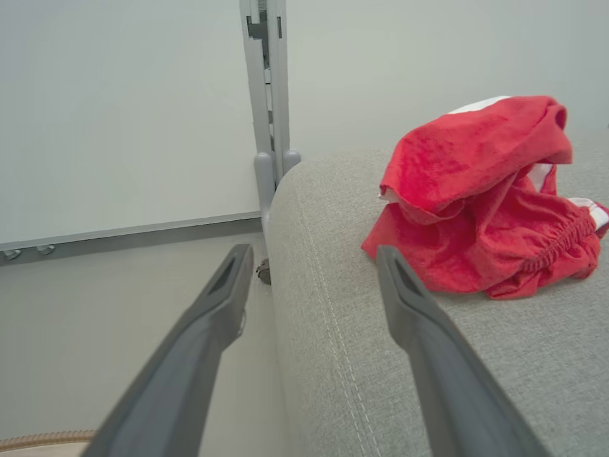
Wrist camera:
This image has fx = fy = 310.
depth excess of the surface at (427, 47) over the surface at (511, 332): 17.9 inches
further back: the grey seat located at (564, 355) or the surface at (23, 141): the surface at (23, 141)
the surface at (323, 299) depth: 10.4 inches
